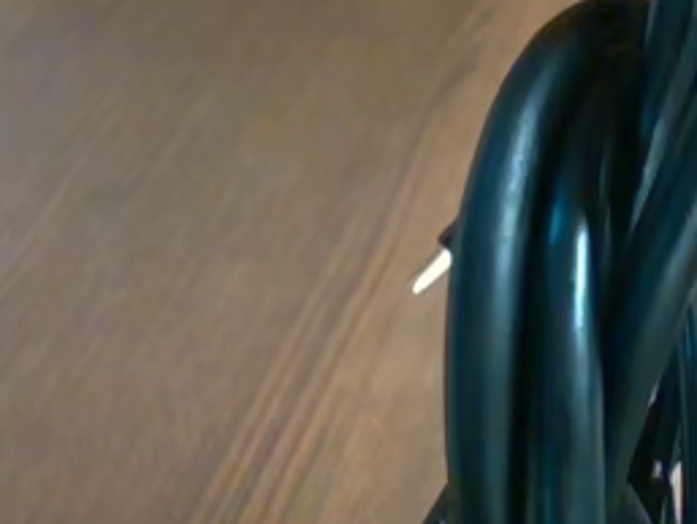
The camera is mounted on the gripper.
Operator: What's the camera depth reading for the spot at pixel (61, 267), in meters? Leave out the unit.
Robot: 0.477
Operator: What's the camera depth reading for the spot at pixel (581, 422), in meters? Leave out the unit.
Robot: 0.072
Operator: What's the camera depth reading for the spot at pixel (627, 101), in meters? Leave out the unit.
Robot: 0.081
